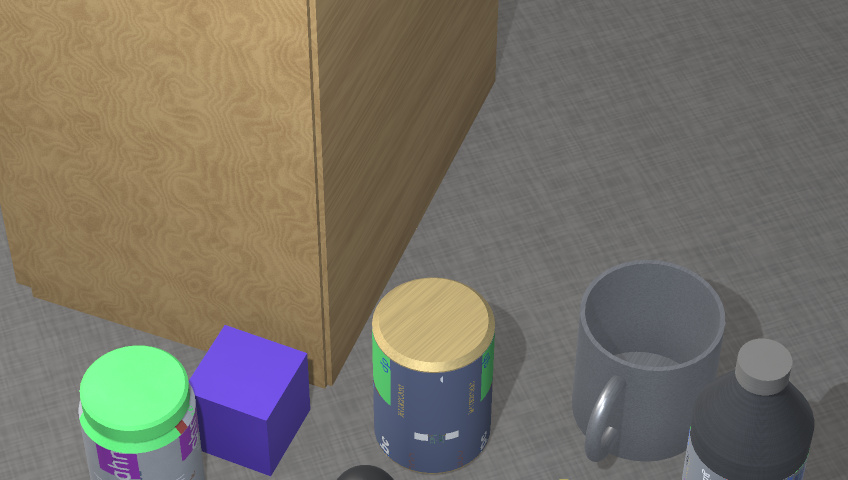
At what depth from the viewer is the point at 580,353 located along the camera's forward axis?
4.356 feet

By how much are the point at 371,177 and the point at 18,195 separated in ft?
0.744

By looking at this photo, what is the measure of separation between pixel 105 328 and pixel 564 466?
320 mm

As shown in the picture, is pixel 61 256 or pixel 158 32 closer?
pixel 158 32

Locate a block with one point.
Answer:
(250, 399)

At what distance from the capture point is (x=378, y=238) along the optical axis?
139.9cm

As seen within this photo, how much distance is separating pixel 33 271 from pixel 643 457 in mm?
419

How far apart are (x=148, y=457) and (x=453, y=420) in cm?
18.8

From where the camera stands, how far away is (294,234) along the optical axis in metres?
1.289

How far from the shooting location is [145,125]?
4.161 feet

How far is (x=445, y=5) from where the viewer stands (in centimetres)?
139.5

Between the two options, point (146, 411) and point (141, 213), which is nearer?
point (146, 411)

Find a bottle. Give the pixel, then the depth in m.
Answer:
(751,421), 1.194 m

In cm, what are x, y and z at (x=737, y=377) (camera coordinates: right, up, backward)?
(17.4, -7.6, -119.0)

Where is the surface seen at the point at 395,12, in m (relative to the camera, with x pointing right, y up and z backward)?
(-0.017, 0.137, -1.293)

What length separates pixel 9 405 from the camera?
4.530ft

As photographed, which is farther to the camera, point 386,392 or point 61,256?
point 61,256

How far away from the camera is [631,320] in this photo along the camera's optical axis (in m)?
1.383

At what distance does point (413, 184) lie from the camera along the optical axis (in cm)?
144.5
